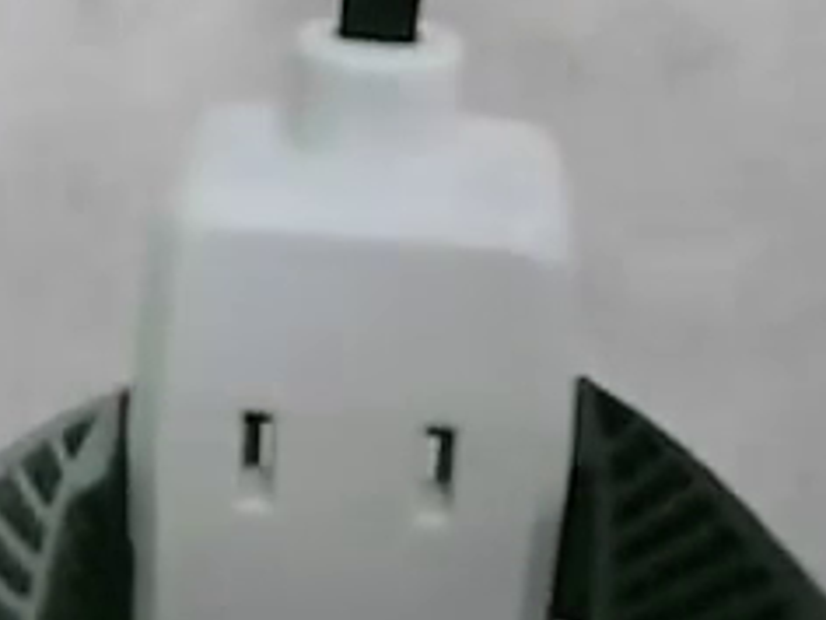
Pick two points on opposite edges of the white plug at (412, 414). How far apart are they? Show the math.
Actual size ≈ 2.9 cm
Edge pixels: (134, 395), (567, 425)
Size in the image = √((567 − 134)² + (425 − 395)²) = 434 px
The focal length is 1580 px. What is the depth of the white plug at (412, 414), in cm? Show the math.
Distance = focal length × actual size ÷ size in the image = 1580 × 2.9 ÷ 434 = 10.6 cm
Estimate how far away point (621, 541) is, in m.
0.105
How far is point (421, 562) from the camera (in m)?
0.108
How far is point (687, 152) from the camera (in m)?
0.166
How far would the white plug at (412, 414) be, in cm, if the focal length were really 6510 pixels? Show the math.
Distance = focal length × actual size ÷ size in the image = 6510 × 2.9 ÷ 434 = 43.5 cm
